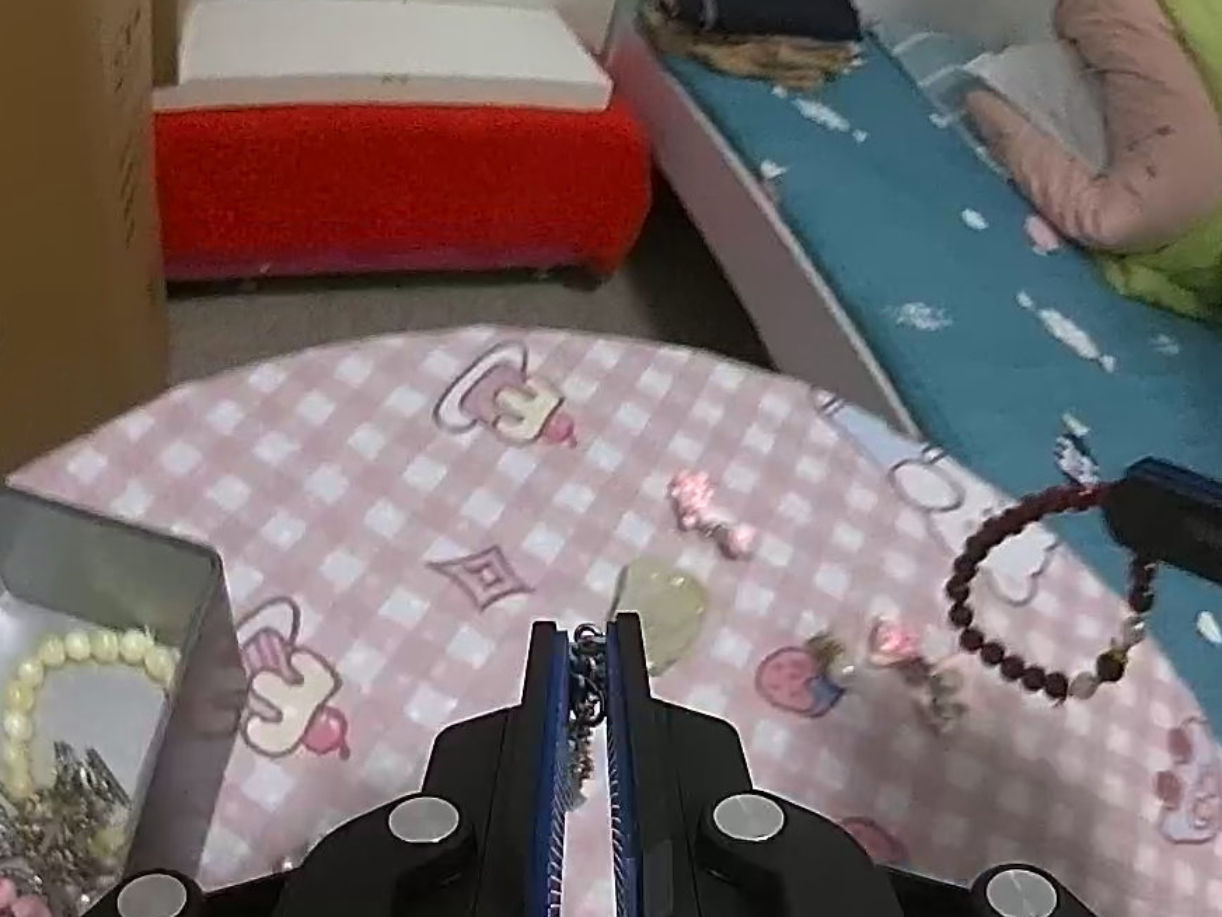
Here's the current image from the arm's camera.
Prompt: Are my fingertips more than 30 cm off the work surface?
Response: nope

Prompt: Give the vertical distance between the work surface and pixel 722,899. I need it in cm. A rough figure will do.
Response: 17

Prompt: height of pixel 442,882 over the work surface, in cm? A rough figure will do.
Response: 16

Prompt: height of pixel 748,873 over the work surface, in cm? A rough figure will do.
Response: 17

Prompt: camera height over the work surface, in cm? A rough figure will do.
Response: 24

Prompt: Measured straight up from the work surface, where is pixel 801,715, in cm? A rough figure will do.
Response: 0

